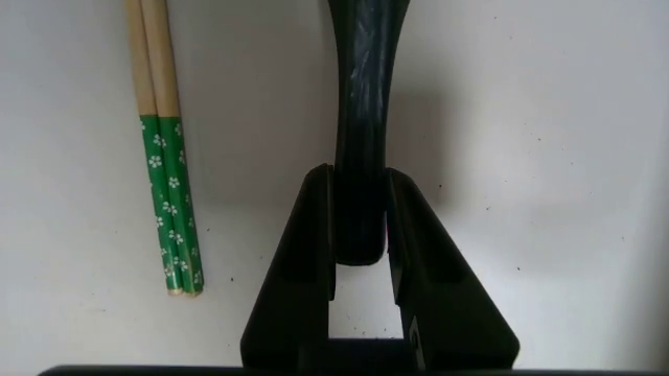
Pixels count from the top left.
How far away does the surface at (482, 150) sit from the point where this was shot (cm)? 14.1 cm
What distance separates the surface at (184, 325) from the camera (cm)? 15.9 cm
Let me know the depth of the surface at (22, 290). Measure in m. 0.151 m
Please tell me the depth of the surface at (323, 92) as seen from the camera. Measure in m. 0.131 m
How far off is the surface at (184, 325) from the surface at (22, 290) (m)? 0.072 m
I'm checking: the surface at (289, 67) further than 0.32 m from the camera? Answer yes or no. no
